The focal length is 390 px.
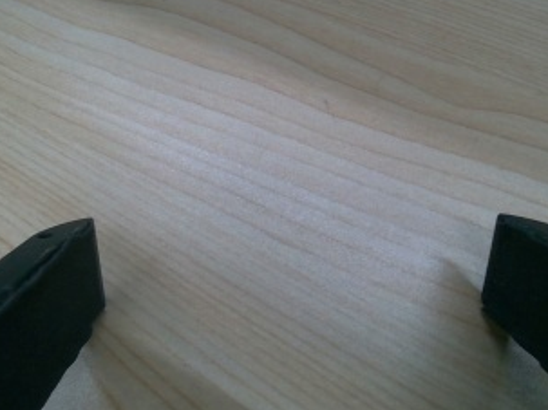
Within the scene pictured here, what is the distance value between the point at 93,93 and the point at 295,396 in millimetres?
108

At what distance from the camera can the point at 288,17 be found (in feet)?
0.467

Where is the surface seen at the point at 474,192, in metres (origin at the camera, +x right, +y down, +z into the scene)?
(0.057, -0.004, 0.114)

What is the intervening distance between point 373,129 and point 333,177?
2.2cm

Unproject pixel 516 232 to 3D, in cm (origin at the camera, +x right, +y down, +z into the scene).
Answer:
(4.6, 0.5, 7.6)

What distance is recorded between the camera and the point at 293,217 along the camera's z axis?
0.356ft

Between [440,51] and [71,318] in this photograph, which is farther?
[440,51]

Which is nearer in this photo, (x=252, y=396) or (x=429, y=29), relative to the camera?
(x=252, y=396)

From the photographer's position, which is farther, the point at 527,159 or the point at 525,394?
the point at 527,159

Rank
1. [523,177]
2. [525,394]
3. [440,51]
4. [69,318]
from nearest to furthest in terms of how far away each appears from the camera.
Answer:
1. [69,318]
2. [525,394]
3. [523,177]
4. [440,51]

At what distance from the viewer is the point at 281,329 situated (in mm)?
96

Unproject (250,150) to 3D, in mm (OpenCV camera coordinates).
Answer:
(-7, -16, 117)

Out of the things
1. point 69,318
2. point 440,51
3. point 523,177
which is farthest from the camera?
point 440,51

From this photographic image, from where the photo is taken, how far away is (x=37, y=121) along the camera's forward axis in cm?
12.0

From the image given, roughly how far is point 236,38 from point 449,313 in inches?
4.30

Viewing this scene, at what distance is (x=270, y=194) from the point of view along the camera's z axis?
0.111 m

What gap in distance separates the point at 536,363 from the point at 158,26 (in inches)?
5.97

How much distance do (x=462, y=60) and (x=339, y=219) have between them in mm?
76

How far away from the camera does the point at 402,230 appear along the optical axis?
4.25 inches

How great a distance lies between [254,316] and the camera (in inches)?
3.81

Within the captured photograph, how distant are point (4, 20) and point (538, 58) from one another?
190 millimetres

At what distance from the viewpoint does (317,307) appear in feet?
0.323

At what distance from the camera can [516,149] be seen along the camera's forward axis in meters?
0.120
